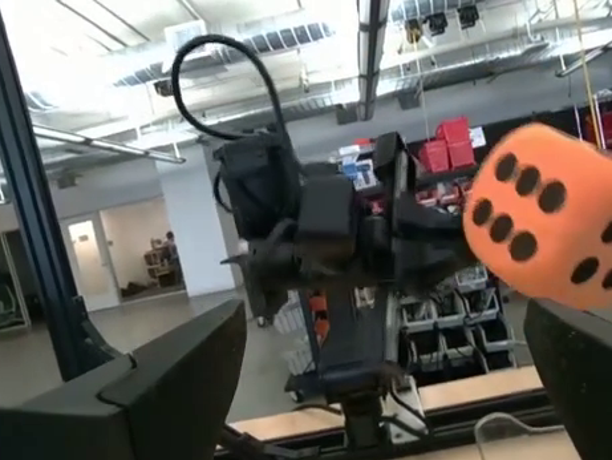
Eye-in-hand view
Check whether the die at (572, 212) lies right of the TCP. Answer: Yep
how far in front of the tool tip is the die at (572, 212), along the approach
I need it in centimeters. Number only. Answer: 10.4
